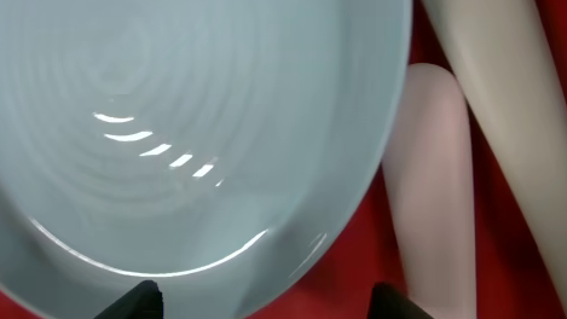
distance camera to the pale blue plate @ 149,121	0.132 m
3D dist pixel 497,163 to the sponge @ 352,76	not found
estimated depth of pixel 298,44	0.112 m
